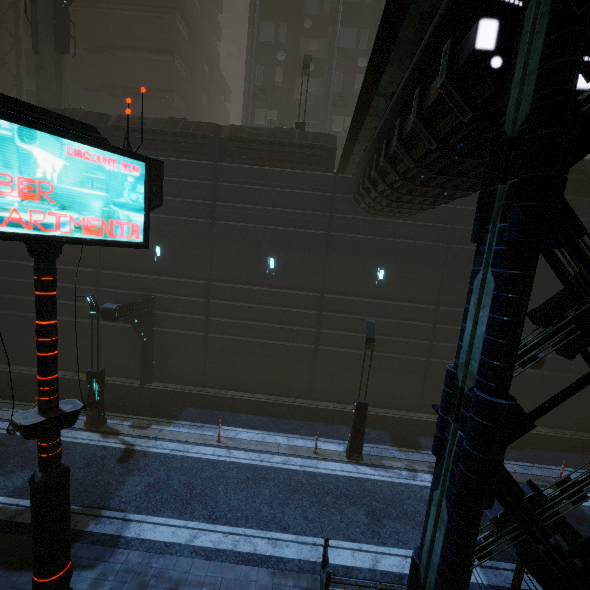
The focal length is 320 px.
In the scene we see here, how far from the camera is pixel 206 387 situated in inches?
702

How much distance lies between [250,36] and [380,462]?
102ft

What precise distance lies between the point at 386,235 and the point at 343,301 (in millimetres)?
3953

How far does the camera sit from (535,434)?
1616cm

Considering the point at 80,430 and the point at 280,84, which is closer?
the point at 80,430

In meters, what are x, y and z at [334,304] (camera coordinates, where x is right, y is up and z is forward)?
(2.07, -0.51, 16.68)

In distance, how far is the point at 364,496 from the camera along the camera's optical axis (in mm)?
10809

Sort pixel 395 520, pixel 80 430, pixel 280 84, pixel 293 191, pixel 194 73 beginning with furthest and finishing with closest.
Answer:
1. pixel 194 73
2. pixel 280 84
3. pixel 293 191
4. pixel 80 430
5. pixel 395 520

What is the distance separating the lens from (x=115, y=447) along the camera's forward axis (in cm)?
1210

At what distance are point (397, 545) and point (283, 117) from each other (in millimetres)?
26469

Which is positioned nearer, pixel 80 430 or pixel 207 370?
pixel 80 430

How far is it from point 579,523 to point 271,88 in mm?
29578

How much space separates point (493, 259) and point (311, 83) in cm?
2776

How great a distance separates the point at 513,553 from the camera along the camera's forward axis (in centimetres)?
913

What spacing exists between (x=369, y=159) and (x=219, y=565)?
504 inches

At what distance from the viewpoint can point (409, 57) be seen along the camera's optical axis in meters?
6.53

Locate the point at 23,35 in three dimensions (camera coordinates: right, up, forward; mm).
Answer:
(-25839, 24680, 31282)

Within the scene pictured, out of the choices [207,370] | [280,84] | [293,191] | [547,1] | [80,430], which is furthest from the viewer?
[280,84]

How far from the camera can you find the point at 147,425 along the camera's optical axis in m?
13.8

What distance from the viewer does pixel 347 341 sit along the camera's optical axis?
16891 mm

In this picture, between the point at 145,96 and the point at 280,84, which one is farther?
the point at 145,96

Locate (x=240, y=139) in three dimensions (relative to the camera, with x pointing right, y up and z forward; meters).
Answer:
(-2.75, 7.85, 16.38)

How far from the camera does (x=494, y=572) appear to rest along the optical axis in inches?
334
